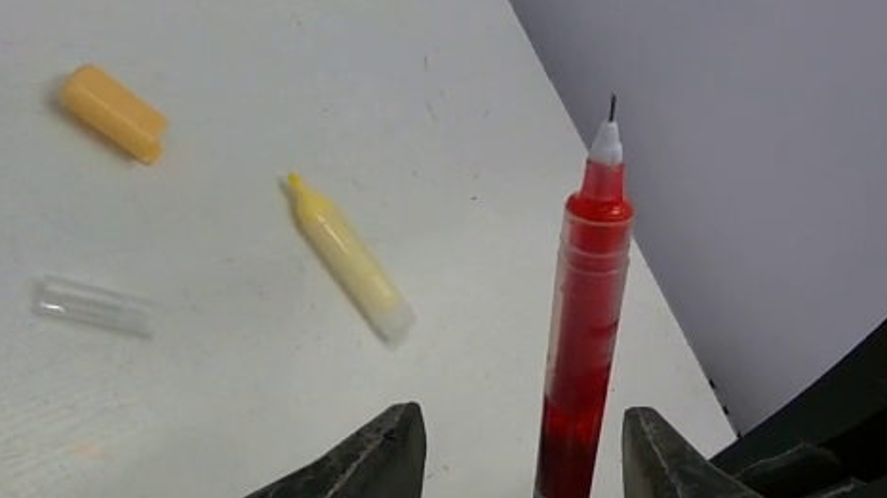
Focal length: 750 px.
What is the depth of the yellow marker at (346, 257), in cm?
39.8
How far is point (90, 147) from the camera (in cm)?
32.4
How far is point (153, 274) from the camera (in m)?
0.325
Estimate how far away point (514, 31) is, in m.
0.656
